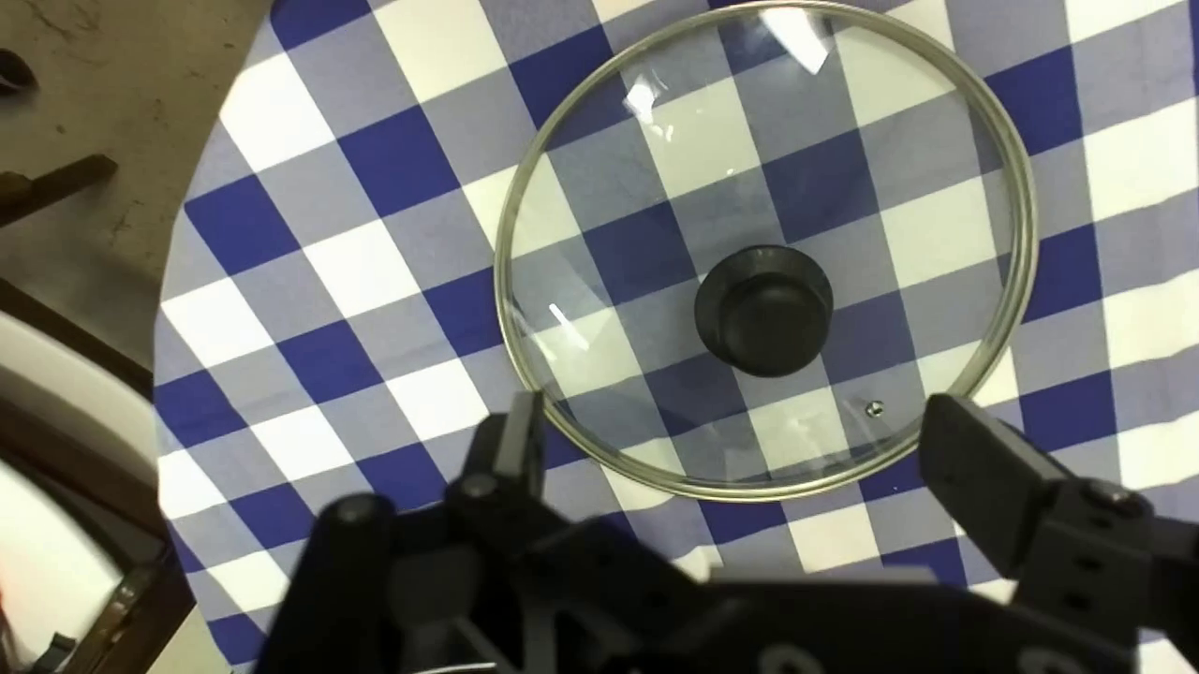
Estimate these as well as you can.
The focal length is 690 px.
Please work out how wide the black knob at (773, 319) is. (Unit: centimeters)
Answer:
5.5 centimeters
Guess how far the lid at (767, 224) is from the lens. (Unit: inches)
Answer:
12.3 inches
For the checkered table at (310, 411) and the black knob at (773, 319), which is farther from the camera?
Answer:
The checkered table
